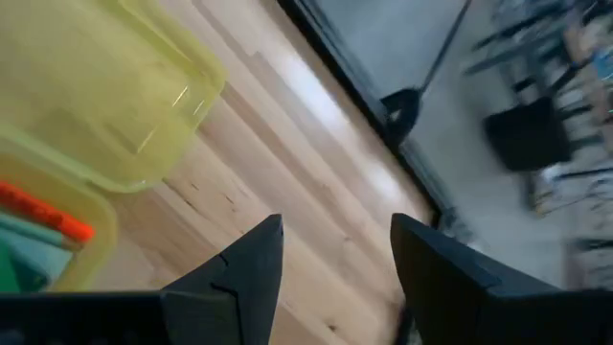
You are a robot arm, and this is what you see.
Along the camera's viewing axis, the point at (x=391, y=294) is 370 mm out.
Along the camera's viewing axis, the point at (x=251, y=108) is 294 mm out.
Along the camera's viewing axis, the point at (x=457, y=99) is 2485 mm out.
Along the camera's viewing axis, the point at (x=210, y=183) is 253 mm out.
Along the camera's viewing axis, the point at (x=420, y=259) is 83 mm out.
